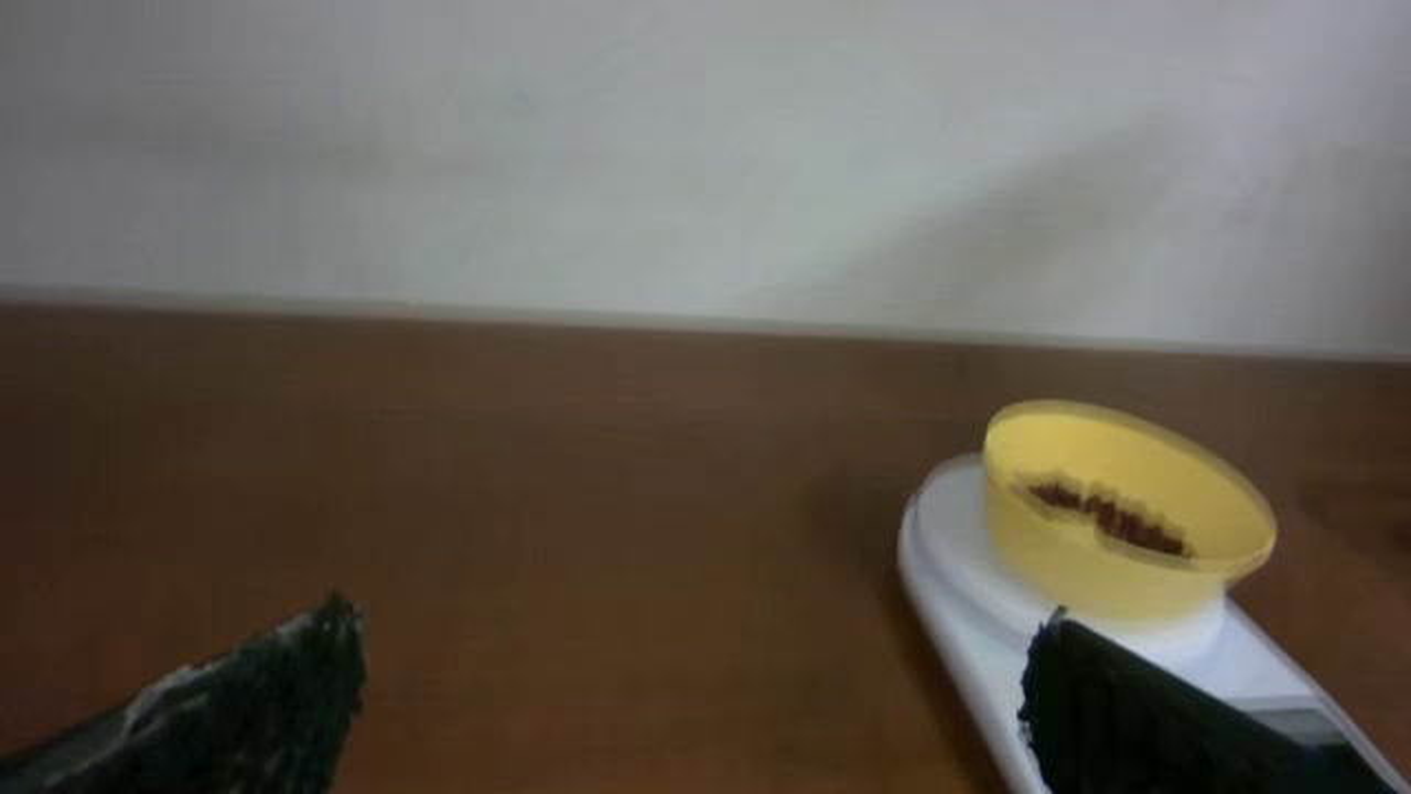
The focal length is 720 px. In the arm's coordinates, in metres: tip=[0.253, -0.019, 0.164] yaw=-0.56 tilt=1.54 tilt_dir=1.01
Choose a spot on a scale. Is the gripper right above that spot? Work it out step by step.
Scale: at (968, 596)
Going straight down, the gripper lands: below the image
Offset right in the image ≈ 0.131 m
Offset up in the image ≈ 0.173 m
Image right, in the arm's axes = (cos(yaw), sin(yaw)) = (cos(-0.56), sin(-0.56)) = (0.847, -0.531)
Image up, in the arm's axes = (-sin(yaw), cos(yaw)) = (0.531, 0.847)
Move = offset right × image right + offset up × image up = 0.131 × (0.847, -0.531) + 0.173 × (0.531, 0.847) = (0.203, 0.077) m
Target = tip + move = (0.253, -0.019) + (0.203, 0.077) = (0.456, 0.058) m
Length of the move = √(0.203² + 0.077²) = 0.217 m
Lined up (within 0.02 m)? 0.217 ≥ 0.02, so no
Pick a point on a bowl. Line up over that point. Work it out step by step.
Bowl: at (1129, 512)
Going straight down, the gripper lands: below the image
Offset right in the image ≈ 0.229 m
Offset up in the image ≈ 0.227 m
Image right, in the arm's axes = (cos(yaw), sin(yaw)) = (cos(-0.56), sin(-0.56)) = (0.847, -0.531)
Image up, in the arm's axes = (-sin(yaw), cos(yaw)) = (0.531, 0.847)
Move = offset right × image right + offset up × image up = 0.229 × (0.847, -0.531) + 0.227 × (0.531, 0.847) = (0.315, 0.071) m
Target = tip + move = (0.253, -0.019) + (0.315, 0.071) = (0.568, 0.052) m
Length of the move = √(0.315² + 0.071²) = 0.323 m
Already lined up (within 0.02 m)? 0.323 ≥ 0.02, so no
